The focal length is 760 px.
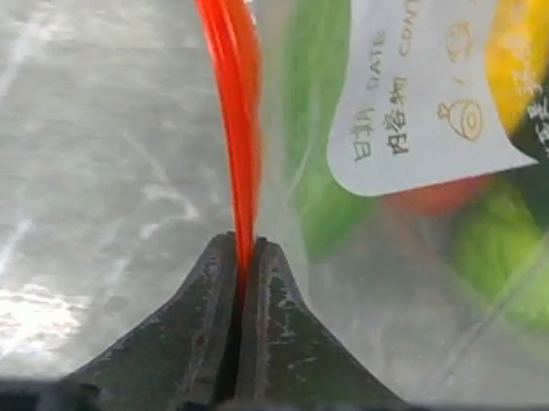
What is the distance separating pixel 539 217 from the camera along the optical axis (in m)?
0.31

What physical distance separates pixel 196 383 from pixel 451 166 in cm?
11.4

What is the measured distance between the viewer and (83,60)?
30.1 centimetres

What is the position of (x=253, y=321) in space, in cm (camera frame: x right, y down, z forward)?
(-0.3, 1.5, 10.1)

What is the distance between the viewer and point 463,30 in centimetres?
18.1

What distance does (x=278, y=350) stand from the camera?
9.0 cm

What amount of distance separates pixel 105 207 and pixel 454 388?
6.83 inches

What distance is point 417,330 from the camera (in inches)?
13.31

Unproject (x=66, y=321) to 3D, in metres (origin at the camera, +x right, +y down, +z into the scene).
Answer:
(-0.085, 0.048, 0.317)

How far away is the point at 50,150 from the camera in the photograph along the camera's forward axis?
305 millimetres

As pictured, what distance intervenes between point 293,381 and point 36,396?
5.0cm

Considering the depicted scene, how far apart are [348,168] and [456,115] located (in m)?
0.03

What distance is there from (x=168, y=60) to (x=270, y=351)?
23.2cm

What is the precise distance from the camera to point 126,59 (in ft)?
0.99

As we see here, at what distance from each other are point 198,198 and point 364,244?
73 millimetres

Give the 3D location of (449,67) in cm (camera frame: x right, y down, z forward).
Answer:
(4.2, -3.3, 17.9)

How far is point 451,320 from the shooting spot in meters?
0.34

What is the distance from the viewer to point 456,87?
18.0cm
